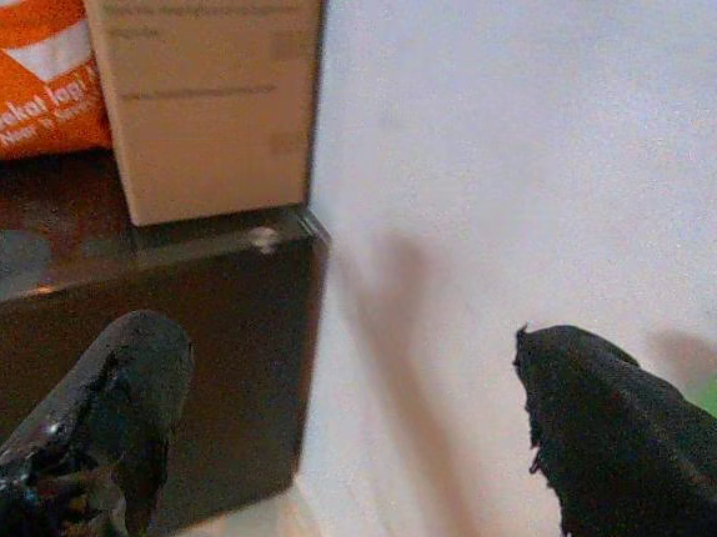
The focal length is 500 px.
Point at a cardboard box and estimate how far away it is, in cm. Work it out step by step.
Location: (207, 80)
Opposite edges: (109, 112), (312, 112)
Apparent size = 312 - 109 = 203 px
True size: about 17.5 cm
Depth = focal length * true size / apparent size = 500 * 17.5 / 203 = 43.1 cm
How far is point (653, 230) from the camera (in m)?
0.207
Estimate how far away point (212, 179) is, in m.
0.460
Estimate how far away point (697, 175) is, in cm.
19.0
